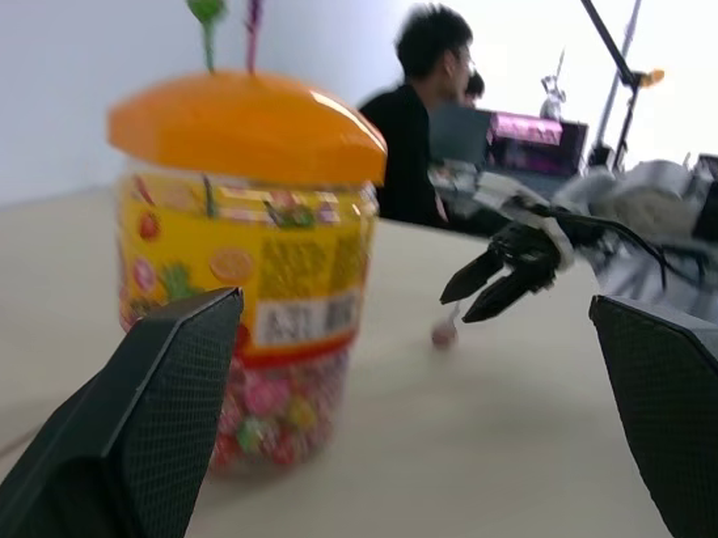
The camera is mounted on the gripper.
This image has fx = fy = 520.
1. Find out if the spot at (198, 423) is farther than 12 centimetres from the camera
no
